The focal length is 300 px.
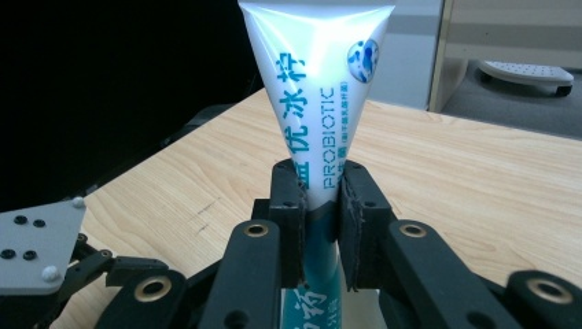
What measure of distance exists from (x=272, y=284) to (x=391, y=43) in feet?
4.583

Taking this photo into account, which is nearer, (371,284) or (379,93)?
(371,284)

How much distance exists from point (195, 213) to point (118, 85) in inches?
44.46

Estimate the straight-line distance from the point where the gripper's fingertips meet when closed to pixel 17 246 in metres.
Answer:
0.135

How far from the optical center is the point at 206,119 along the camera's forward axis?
5.614 feet

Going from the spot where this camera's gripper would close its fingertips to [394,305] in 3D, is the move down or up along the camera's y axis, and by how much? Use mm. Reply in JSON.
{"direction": "down", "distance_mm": 26}

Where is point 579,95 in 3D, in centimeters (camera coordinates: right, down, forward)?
(134.8, -32.2, 138.4)

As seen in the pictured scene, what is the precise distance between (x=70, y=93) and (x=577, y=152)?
1.356 meters

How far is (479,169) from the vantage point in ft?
0.980

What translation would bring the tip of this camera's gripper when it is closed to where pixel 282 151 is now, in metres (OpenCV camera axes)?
(-0.019, -0.022, 0.263)

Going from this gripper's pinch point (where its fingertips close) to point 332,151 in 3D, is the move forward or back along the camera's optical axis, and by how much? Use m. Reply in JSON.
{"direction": "back", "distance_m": 0.025}

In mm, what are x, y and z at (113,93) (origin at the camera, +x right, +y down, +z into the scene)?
(-712, -283, 1192)

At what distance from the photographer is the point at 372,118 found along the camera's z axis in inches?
15.82

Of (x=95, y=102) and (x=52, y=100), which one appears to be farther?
(x=95, y=102)

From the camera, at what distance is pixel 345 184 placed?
0.092 m

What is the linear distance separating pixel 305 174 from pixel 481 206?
0.789 feet

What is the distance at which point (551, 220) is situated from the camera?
0.242 metres

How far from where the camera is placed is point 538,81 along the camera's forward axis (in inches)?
54.41

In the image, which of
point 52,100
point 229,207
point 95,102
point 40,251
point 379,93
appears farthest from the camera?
point 379,93

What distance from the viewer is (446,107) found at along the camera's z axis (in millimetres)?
1468

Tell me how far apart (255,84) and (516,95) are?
4.217 ft

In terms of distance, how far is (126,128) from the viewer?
4.219 feet

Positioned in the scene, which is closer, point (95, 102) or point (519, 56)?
point (519, 56)

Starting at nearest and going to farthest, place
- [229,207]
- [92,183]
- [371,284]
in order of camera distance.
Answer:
[371,284] < [229,207] < [92,183]

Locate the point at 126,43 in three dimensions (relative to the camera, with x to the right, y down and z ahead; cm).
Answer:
(-64.2, -47.6, 116.4)

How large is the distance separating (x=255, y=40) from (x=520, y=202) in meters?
0.285

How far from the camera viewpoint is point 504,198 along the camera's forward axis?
0.266 m
